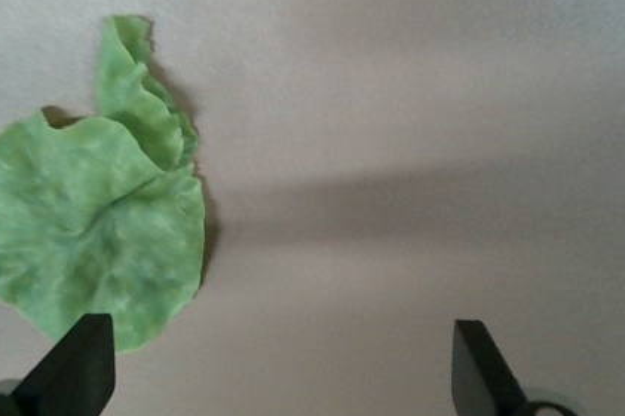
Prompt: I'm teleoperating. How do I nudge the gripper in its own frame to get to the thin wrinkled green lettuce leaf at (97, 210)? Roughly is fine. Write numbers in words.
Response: Left by eight centimetres; up by two centimetres; forward by eight centimetres

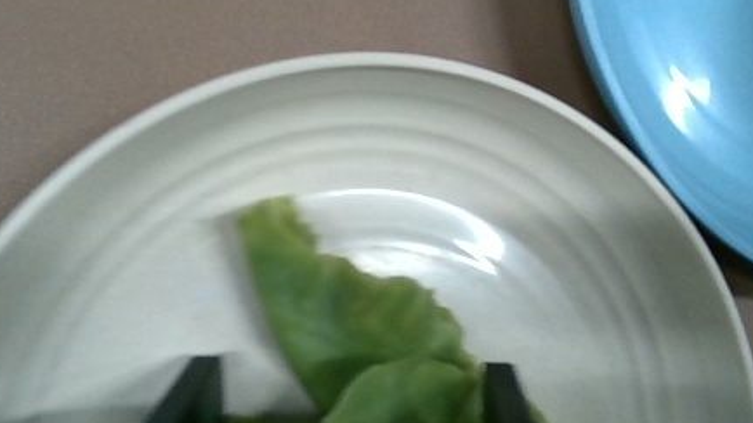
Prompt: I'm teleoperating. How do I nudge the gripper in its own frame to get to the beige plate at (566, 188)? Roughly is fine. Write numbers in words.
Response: Right by five centimetres; up by five centimetres; forward by one centimetre

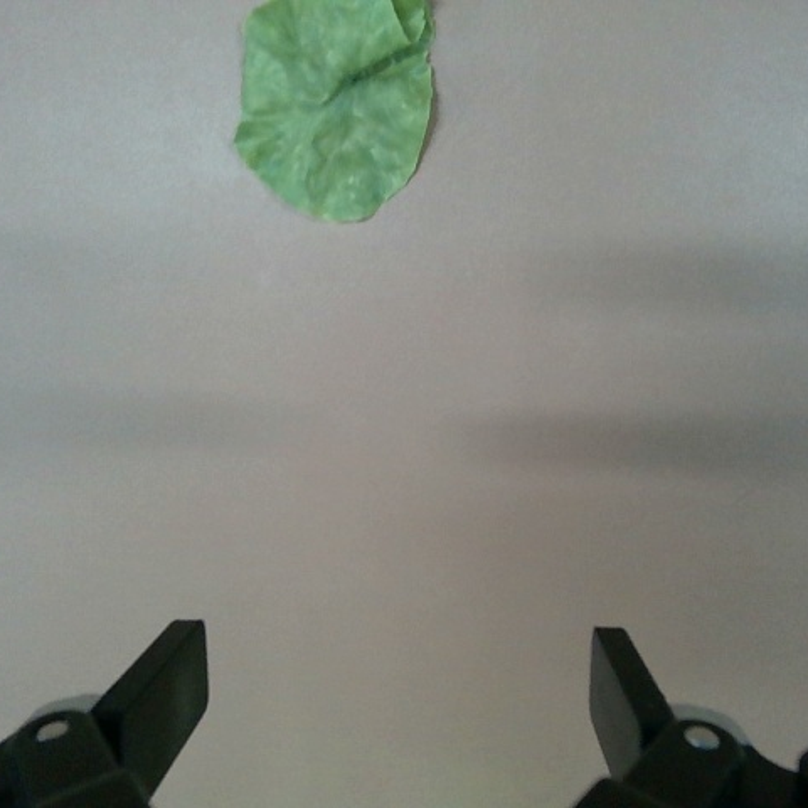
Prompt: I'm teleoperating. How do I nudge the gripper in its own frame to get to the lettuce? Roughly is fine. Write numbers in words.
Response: Left by four centimetres; up by twenty centimetres; forward by nineteen centimetres

